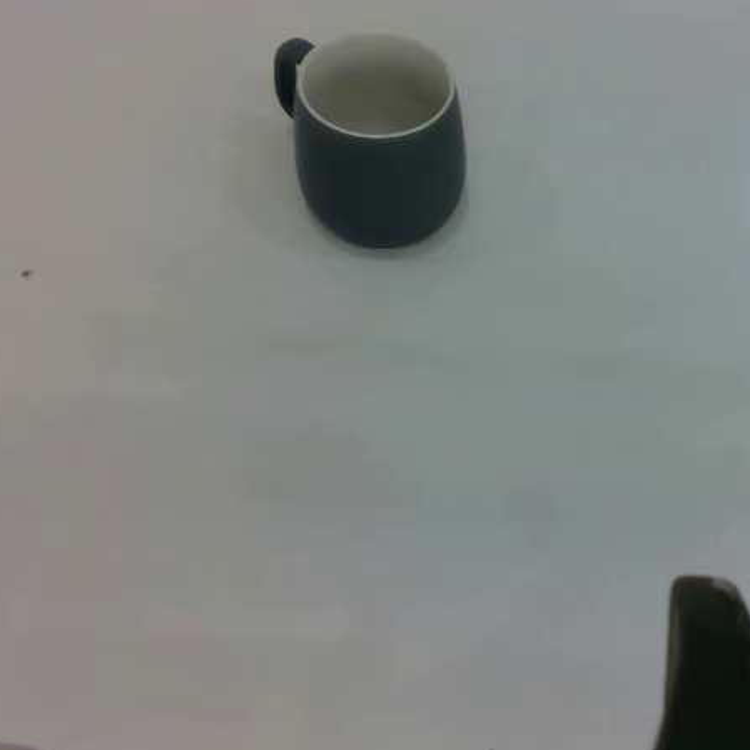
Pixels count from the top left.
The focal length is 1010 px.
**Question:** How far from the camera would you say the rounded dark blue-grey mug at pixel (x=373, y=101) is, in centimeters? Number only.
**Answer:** 57.9

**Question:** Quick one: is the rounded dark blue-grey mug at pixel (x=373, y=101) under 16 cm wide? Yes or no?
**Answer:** Yes.

